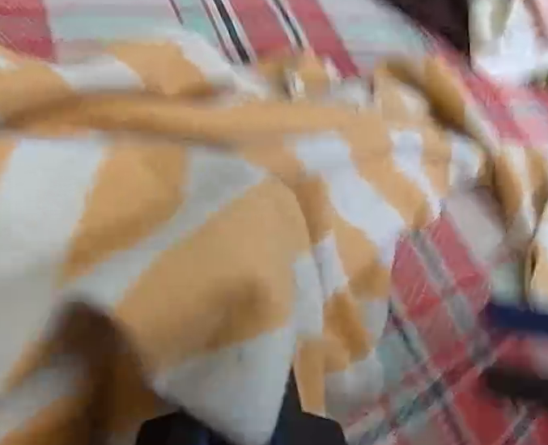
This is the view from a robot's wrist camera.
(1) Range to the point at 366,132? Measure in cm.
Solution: roughly 23.3 cm
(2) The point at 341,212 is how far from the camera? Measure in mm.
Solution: roughly 209 mm
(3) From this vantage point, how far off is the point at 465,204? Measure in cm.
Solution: roughly 30.6 cm
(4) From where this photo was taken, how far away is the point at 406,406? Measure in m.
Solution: roughly 0.200 m
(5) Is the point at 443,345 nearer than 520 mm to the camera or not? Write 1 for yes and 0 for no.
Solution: 1
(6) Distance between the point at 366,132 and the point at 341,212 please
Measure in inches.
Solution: roughly 1.9 in
